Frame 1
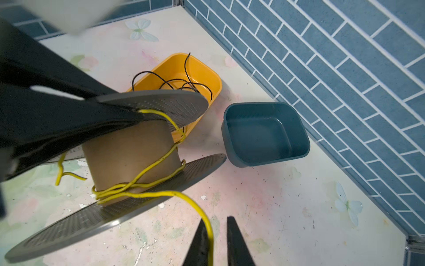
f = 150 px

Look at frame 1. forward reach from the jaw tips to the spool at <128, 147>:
5.3 centimeters
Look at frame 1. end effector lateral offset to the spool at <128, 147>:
Left by 7.5 centimeters
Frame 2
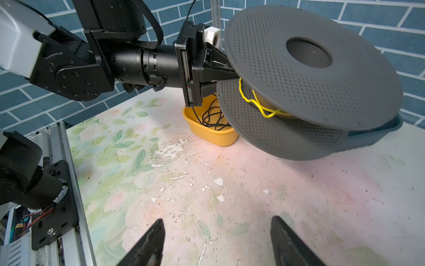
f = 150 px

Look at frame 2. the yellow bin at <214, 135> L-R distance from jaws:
Left by 0.1 centimeters
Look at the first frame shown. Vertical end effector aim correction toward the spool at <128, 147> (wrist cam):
Up
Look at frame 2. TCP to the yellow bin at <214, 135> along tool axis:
25.9 centimeters
